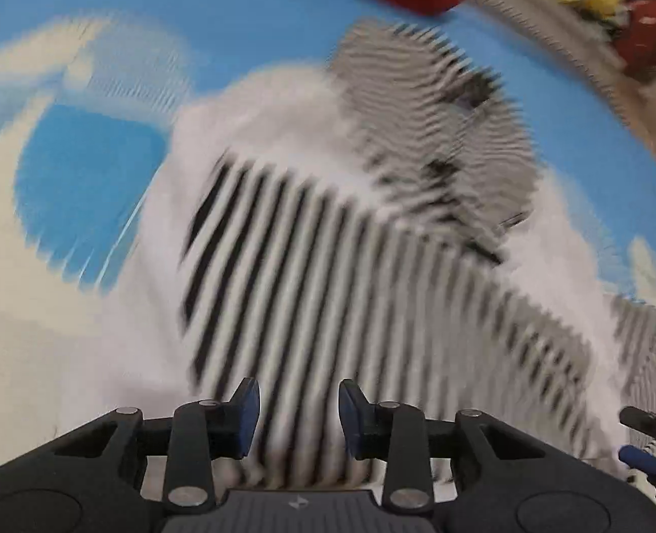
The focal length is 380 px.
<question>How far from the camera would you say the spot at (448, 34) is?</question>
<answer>57.7 cm</answer>
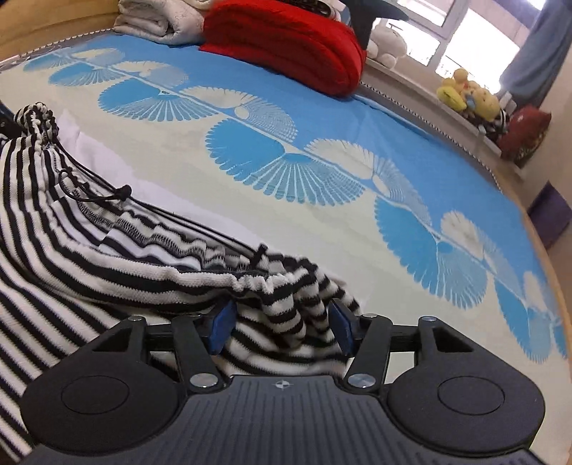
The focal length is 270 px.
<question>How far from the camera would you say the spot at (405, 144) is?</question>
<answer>70.4 cm</answer>
